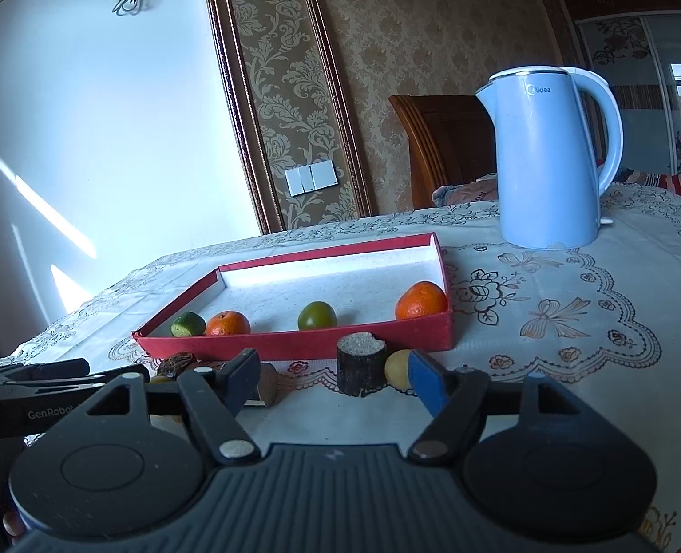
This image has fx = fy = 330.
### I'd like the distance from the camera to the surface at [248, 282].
47.0 centimetres

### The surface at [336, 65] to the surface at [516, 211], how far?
97.7 centimetres

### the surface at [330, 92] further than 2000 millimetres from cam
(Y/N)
N

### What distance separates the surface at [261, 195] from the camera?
102.5 centimetres

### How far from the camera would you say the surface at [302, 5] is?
91.7 centimetres

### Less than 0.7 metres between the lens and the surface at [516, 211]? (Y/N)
Y

